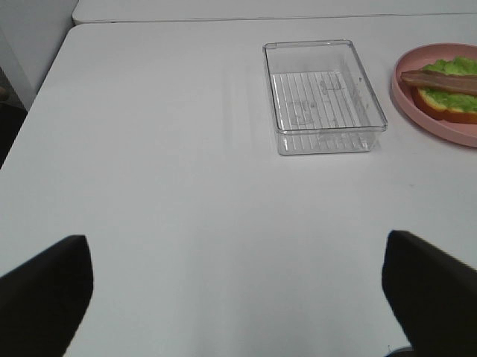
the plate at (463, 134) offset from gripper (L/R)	Right 28.4 centimeters
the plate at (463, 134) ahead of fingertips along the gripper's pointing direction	33.5 centimeters
